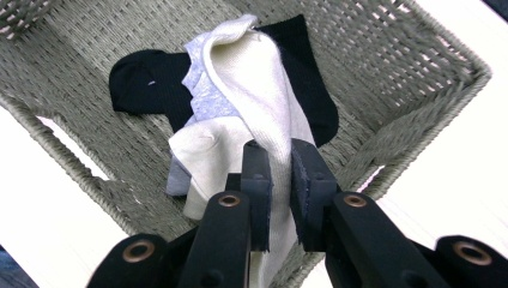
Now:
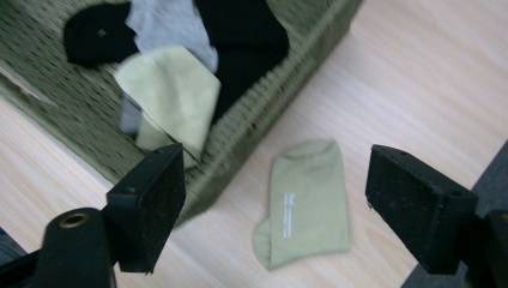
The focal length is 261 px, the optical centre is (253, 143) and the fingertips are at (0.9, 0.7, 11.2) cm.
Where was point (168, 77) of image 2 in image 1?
[223, 150]
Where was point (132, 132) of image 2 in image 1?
[177, 195]
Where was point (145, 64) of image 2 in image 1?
[203, 135]
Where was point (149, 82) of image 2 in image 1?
[204, 154]
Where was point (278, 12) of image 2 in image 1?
[331, 88]
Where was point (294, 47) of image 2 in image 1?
[344, 126]
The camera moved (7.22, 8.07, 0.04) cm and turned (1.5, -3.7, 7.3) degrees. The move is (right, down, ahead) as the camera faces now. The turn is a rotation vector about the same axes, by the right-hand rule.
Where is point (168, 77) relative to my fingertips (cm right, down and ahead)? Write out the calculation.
Match in image 1: (223, 150)
Lens distortion: small
Corrected for the turn = (223, 150) rotated by (-1.5, 3.7, -7.3) degrees = (241, 159)
Parallax in y = 159 - 77 = 82 px
Pixels from centre = 159 - 143 = 16 px
Depth = (focal length · move down - pixels from centre · move ahead) / parallax = (261 · 8.07 - 16 · 0.04) / 82 = (2106.27 - 0.64) / 82 = 2105.63 / 82 = 25.7 cm
Right of the camera = (x - centre x) · depth / focal length = (168 - 253) · 25.7 / 261 = -8.4 cm
Down from the camera = (y - centre y) · depth / focal length = (77 - 143) · 25.7 / 261 = -6.5 cm
Offset = (right, down, depth) - fingertips = (-8.4, -6.5, 25.7) - (0.9, 0.7, 11.2) = (-9.3, -7.2, 14.5) cm
Between the fingers? no
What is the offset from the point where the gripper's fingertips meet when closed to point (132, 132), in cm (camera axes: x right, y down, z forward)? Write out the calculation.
Match in image 1: (177, 195)
Lens distortion: small
Corrected for the turn = (177, 195) rotated by (-1.5, 3.7, -7.3) degrees = (202, 209)
Parallax in y = 209 - 132 = 77 px
Pixels from centre = 209 - 143 = 66 px
Depth = (focal length · move down - pixels from centre · move ahead) / parallax = (261 · 8.07 - 66 · 0.04) / 77 = (2106.27 - 2.64) / 77 = 2103.63 / 77 = 27.3 cm
Right of the camera = (x - centre x) · depth / focal length = (132 - 253) · 27.3 / 261 = -12.7 cm
Down from the camera = (y - centre y) · depth / focal length = (132 - 143) · 27.3 / 261 = -1.2 cm
Offset = (right, down, depth) - fingertips = (-12.7, -1.2, 27.3) - (0.9, 0.7, 11.2) = (-13.6, -1.9, 16.1) cm
Between the fingers? no
